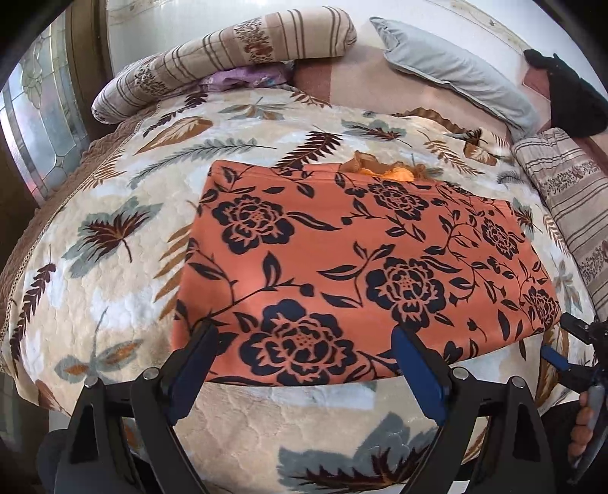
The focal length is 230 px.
Could you estimate how far the spot at (358, 324) is from the camera? Report lengths in metres.
0.165m or so.
Roughly how far is the leaf-patterned bed cover at pixel (114, 236) from the spot at (423, 291) in the actual scene? Report lengths in metres.
That's roughly 0.348m.
In the actual world, the spot at (358, 324) is how far from the spot at (351, 399)? Report lengths in metres.
Around 0.059m.
Please compute the straight-line distance between the spot at (408, 351) and the spot at (459, 127). Report lengths in metres.
Looks like 0.729m.
Quick one: depth of the leaf-patterned bed cover at pixel (114, 236)? Report lengths in metres.
Maybe 0.220m.
